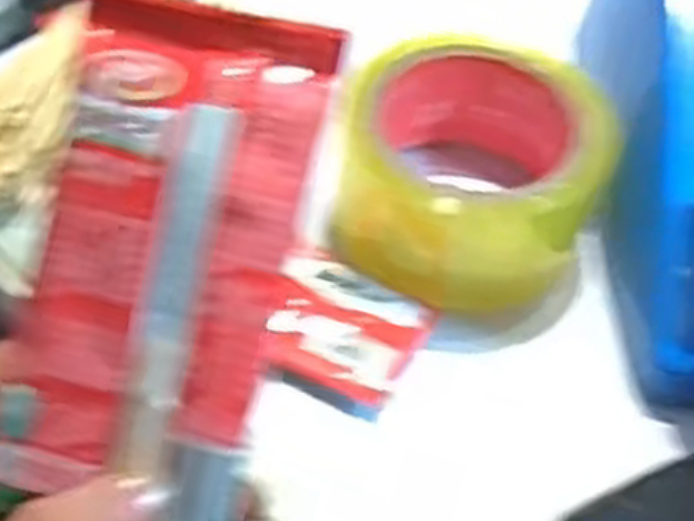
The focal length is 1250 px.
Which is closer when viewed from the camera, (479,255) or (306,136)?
(306,136)

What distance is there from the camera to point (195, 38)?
0.928ft

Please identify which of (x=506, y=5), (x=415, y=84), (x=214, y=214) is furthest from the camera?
(x=506, y=5)

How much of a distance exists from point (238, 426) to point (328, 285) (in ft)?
0.620

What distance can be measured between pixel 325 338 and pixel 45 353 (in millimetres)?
181

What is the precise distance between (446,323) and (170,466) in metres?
0.205

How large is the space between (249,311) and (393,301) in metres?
0.195

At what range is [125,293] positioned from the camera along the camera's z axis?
28.1 cm

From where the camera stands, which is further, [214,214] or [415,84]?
[415,84]

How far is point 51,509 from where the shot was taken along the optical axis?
0.267m

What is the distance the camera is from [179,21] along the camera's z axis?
0.284m

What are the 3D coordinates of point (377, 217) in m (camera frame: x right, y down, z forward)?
(0.012, -0.016, 0.475)

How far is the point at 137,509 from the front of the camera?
27.6 centimetres

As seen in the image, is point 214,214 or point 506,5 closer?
point 214,214

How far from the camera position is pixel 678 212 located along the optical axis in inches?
17.97

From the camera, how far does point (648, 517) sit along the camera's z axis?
423mm

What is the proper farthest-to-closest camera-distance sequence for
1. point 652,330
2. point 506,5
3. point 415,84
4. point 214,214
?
point 506,5 → point 415,84 → point 652,330 → point 214,214

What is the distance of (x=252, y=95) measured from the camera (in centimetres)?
27.9

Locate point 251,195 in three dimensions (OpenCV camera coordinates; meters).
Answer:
(-0.021, -0.014, 0.277)

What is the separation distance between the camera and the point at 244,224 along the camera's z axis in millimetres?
277

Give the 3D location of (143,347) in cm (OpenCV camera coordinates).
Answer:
(-4.6, 2.0, 28.0)

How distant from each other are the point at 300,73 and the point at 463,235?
20.0cm
